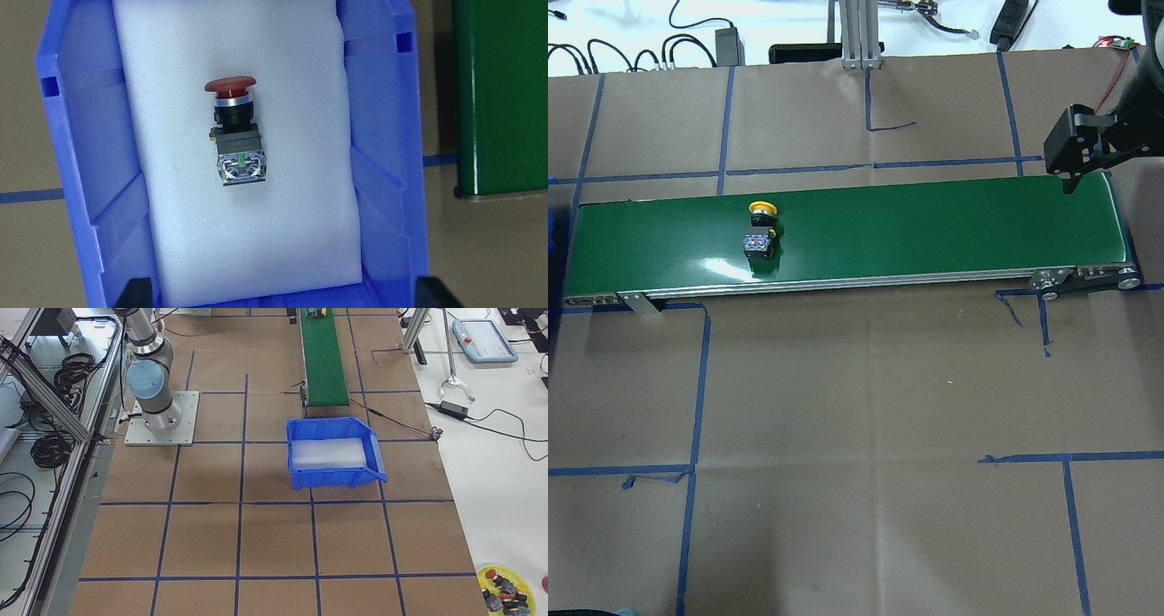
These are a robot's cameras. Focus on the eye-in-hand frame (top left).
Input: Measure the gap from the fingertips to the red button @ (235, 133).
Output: Distance from the claw tips to the red button @ (235, 133) is estimated at 16 centimetres.
